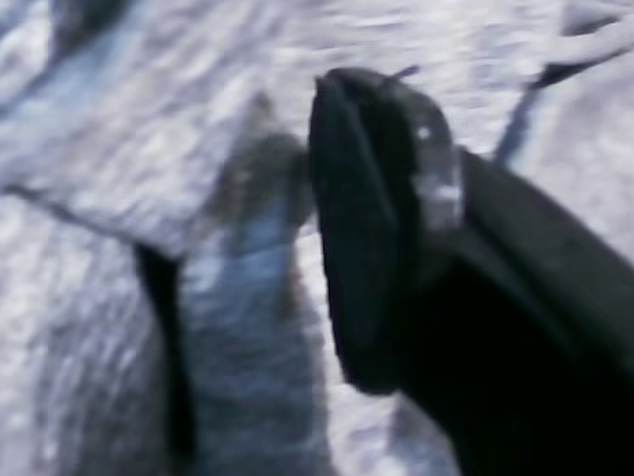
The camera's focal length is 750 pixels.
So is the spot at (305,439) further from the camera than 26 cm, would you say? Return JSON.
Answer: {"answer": false}
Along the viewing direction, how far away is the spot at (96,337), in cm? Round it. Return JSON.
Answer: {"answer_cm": 10}
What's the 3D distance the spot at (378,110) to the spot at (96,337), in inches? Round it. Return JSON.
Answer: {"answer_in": 2}
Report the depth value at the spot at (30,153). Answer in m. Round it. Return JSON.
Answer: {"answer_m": 0.09}
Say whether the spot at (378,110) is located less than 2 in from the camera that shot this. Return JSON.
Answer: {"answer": false}
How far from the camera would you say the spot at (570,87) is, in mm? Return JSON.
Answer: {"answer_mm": 182}
